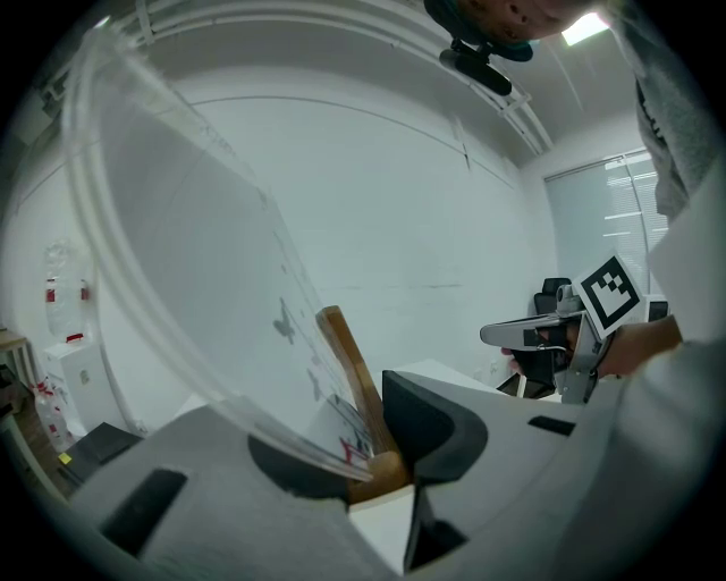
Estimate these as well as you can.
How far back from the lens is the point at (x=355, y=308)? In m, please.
around 0.774 metres

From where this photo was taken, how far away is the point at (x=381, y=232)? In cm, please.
around 81.9 centimetres

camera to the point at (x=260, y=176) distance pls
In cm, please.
around 60.8 centimetres

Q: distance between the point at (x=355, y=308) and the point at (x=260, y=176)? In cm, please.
around 74.0 centimetres

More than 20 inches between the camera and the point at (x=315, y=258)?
yep

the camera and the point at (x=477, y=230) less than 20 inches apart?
nope

